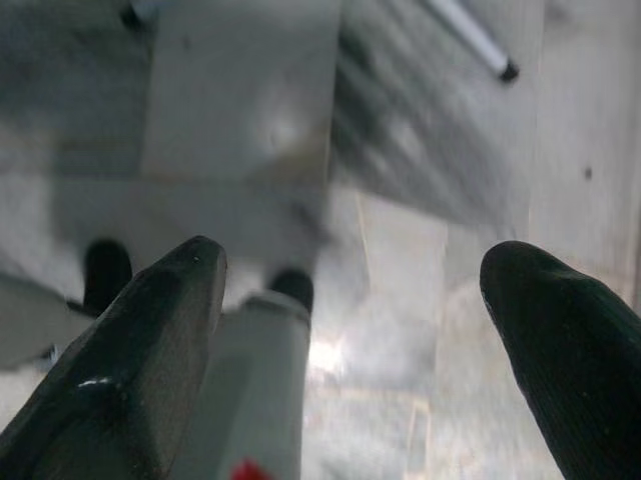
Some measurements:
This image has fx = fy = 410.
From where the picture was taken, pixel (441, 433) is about 61.2 centimetres away.
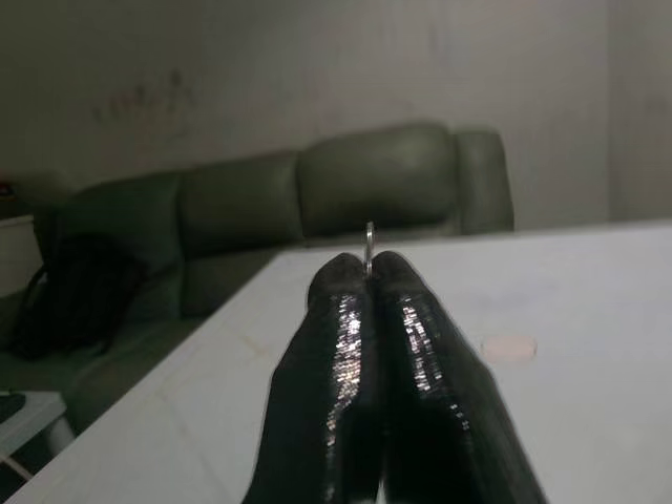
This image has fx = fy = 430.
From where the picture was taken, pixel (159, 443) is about 35.3 centimetres away.
